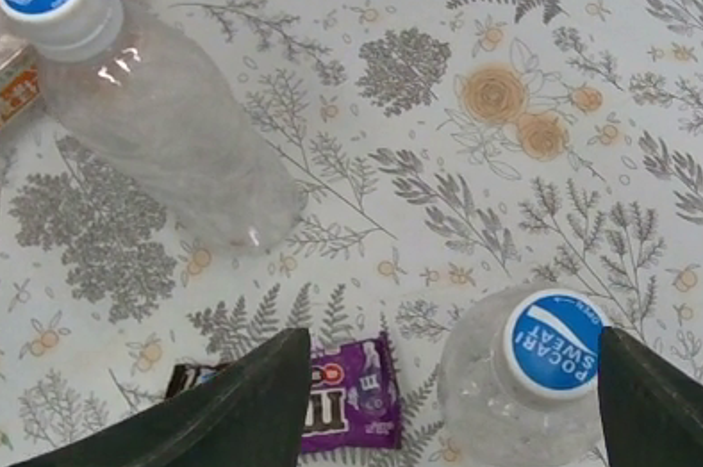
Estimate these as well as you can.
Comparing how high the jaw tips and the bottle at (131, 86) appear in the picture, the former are lower.
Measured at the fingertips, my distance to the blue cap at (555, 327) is 40 mm.
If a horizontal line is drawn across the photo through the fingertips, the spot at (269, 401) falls below it.
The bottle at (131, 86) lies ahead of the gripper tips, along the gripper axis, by 122 mm.
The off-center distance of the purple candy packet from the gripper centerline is 54 mm to the left.
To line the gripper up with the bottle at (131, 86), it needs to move 115 mm to the left.
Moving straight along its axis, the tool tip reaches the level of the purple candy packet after 96 mm.
